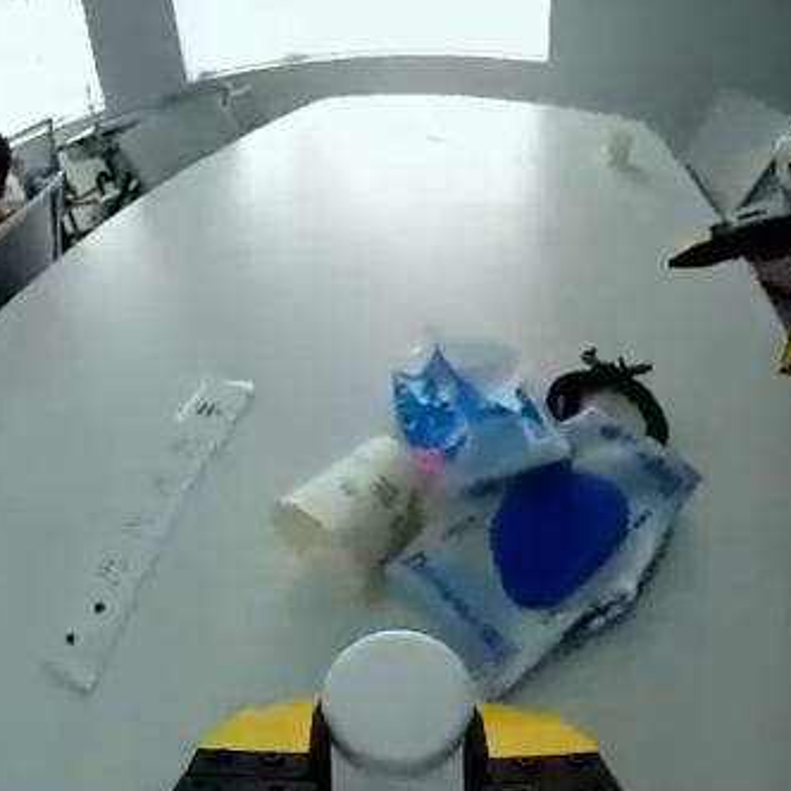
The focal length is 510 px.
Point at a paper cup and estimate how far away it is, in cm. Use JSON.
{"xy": [358, 508], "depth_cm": 29.6}
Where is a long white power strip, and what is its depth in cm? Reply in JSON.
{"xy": [125, 556], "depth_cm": 36.4}
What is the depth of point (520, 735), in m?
0.09
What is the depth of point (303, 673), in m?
0.30
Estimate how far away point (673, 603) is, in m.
0.31
